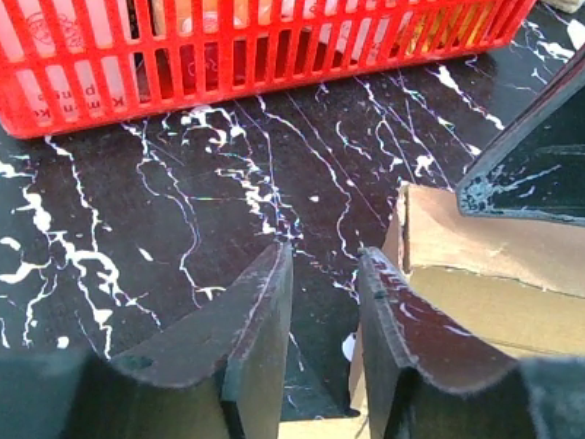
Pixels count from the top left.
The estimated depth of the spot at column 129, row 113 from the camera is 351 mm.
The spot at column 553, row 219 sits 187 mm from the camera.
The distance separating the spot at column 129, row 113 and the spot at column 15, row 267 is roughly 112 mm.
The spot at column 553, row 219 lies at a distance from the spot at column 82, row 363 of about 179 mm.
